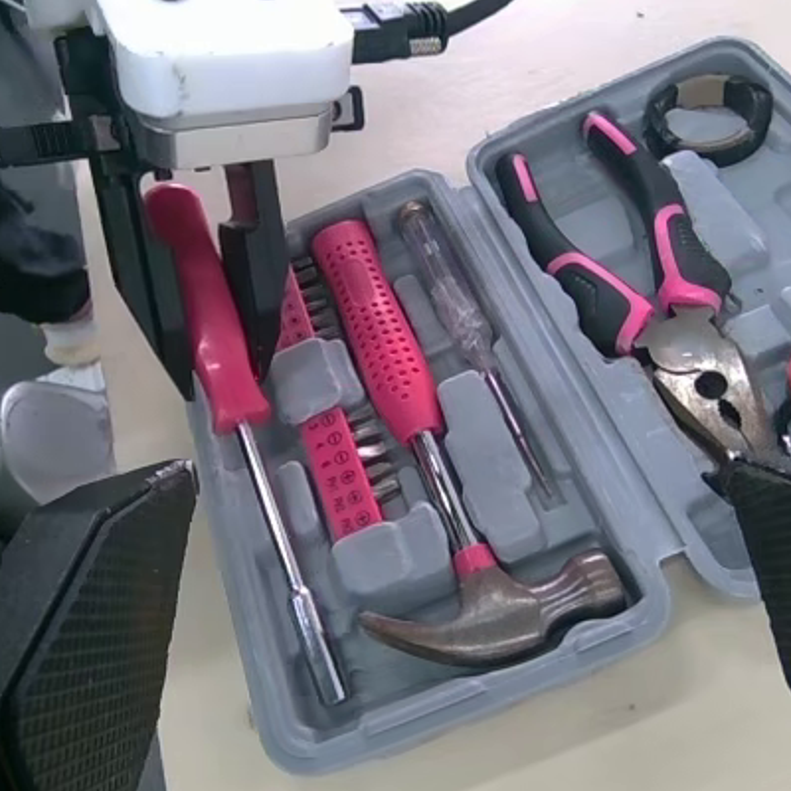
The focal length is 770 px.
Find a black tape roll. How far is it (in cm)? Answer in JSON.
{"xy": [734, 93], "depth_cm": 28.8}
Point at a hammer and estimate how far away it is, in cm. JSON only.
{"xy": [507, 619], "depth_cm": 21.0}
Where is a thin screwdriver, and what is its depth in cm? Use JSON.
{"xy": [457, 311], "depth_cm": 26.4}
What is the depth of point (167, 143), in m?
0.152
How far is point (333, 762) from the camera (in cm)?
20.1
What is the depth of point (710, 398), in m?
0.226
